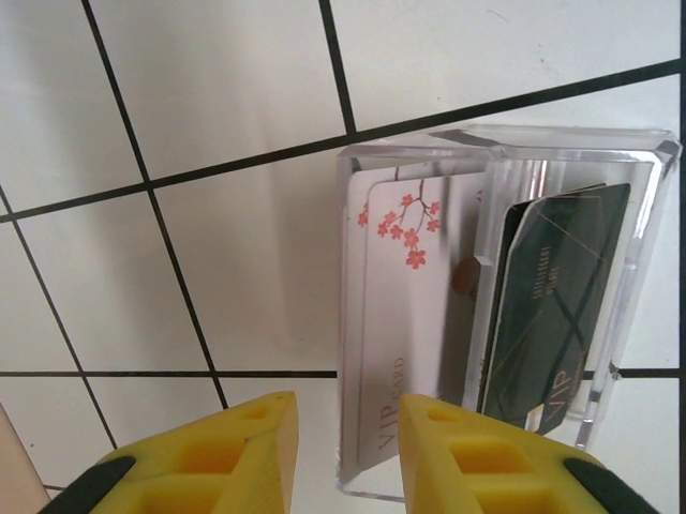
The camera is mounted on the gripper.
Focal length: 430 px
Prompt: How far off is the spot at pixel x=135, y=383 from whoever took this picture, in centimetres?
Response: Estimated at 24.4cm.

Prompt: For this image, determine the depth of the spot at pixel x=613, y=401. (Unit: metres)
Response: 0.155m.

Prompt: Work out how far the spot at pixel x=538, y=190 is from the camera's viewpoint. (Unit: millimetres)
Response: About 133mm.

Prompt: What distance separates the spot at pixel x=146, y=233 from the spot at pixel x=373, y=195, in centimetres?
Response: I get 15.0cm.

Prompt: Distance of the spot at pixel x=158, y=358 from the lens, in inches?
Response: Maybe 9.0in.

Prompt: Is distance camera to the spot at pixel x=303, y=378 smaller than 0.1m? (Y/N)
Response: N

